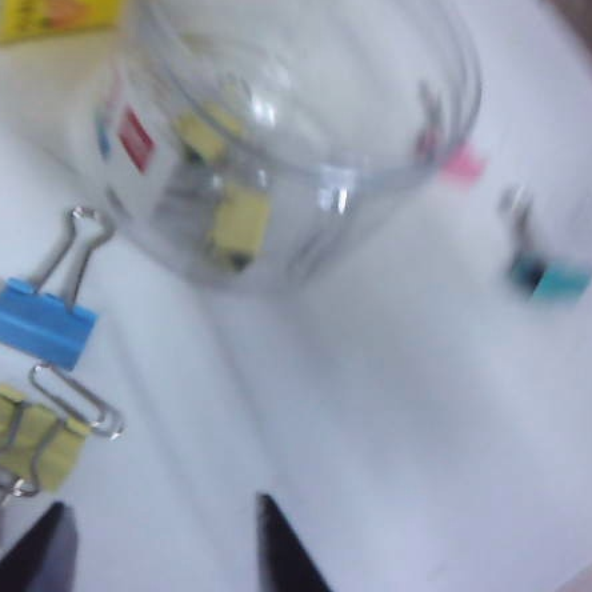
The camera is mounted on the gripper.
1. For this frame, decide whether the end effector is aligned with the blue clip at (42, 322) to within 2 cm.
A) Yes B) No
B)
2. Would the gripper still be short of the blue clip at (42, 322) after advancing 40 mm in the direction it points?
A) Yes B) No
A)
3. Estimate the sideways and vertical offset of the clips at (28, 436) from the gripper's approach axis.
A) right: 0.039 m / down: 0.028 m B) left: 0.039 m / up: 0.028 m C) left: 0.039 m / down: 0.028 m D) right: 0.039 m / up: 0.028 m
C)
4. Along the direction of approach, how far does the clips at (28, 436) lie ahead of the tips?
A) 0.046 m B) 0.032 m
A)
